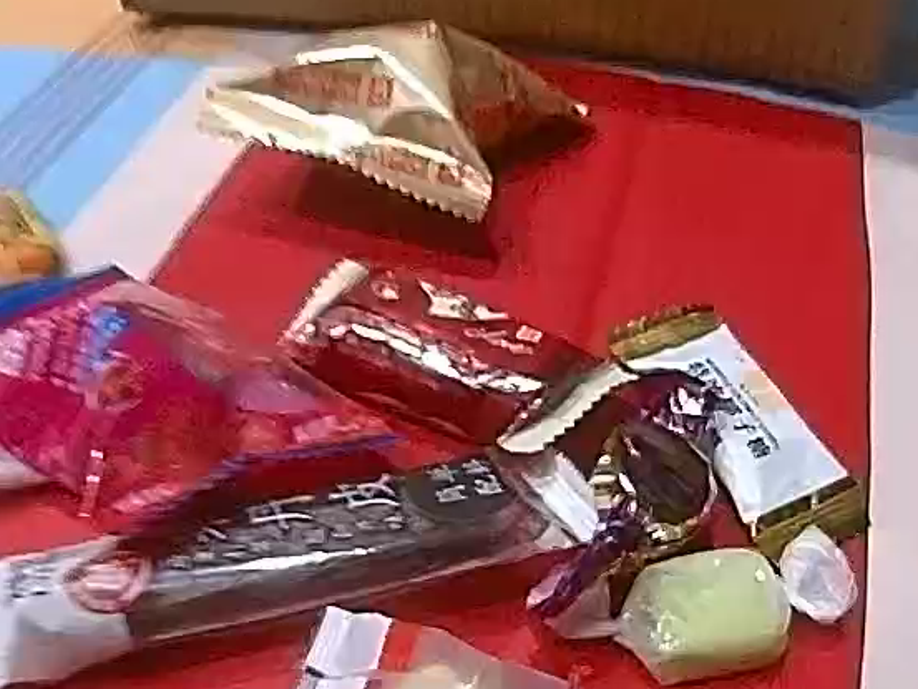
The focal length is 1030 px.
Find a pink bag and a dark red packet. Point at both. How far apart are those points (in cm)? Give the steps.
Pink bag: at (105, 395), depth ≈ 16.1 cm
Dark red packet: at (439, 344), depth ≈ 18.2 cm
Difference in the image plane ≈ 5.5 cm
Depth difference = 18.2 - 16.1 = 2.1 cm
Straight-line distance = √(difference in the image plane² + depth difference²) = √(5.5² + 2.1²) = 5.9 cm
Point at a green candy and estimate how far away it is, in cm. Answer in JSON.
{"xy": [701, 611], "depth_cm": 15.4}
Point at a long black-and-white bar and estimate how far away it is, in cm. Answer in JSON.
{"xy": [229, 568], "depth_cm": 15.4}
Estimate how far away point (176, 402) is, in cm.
16.4
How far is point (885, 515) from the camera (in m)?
0.177
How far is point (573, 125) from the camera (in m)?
0.259
